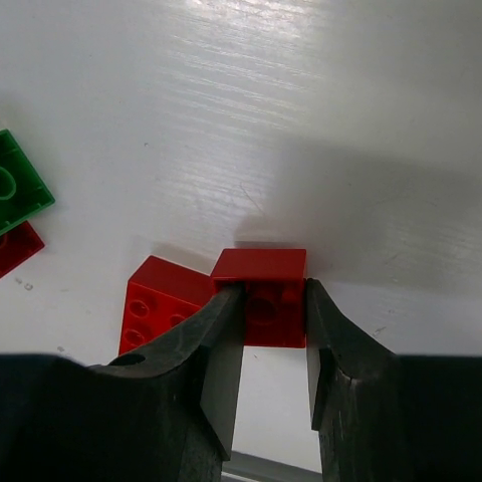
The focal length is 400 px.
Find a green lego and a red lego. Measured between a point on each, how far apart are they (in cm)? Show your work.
Green lego: pixel (4, 191), depth ≈ 14.2 cm
Red lego: pixel (272, 273), depth ≈ 13.4 cm
Gap across the image ≈ 10.2 cm
Depth gap = 14.2 - 13.4 = 0.8 cm
Straight-line distance = sqrt(gap across the image^2 + depth gap^2) = sqrt(10.2^2 + 0.8^2) = 10.2 cm
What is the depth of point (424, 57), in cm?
11.5
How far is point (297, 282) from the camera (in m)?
0.133
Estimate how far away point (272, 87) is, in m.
0.125
